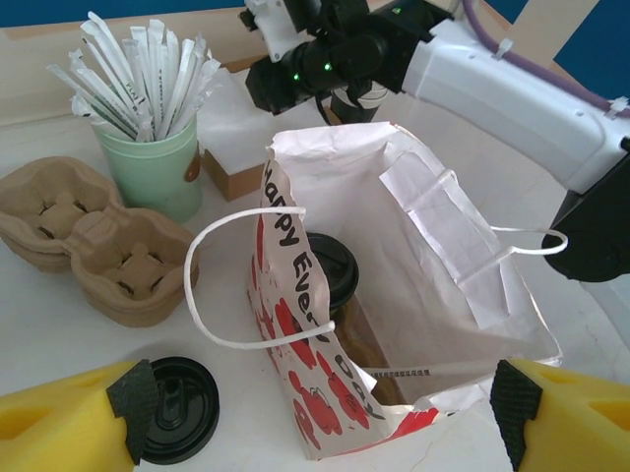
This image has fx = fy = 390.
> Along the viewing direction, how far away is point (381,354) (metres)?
0.431 metres
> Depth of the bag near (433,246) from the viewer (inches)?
12.3 inches
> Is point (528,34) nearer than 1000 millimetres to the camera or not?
Yes
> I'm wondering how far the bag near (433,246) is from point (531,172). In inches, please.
20.9 inches
